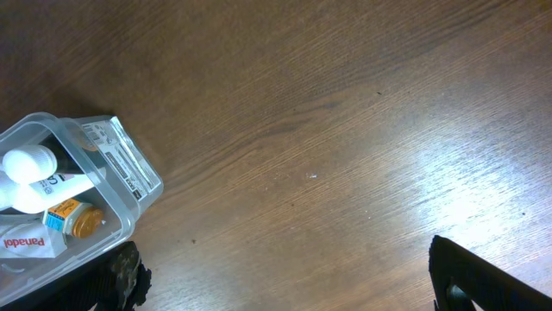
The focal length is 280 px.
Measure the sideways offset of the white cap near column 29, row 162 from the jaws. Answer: 197 millimeters left
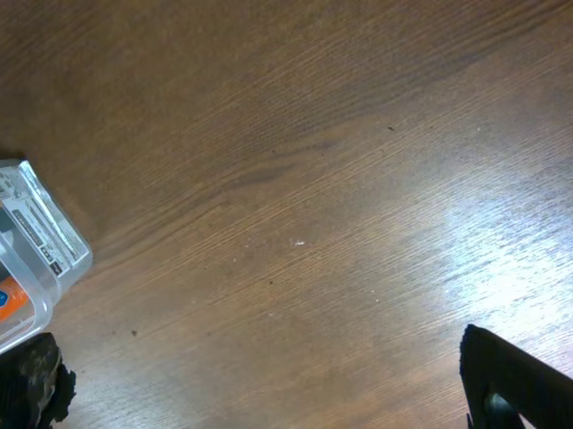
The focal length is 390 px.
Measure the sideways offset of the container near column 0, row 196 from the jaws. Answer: 169 millimeters left
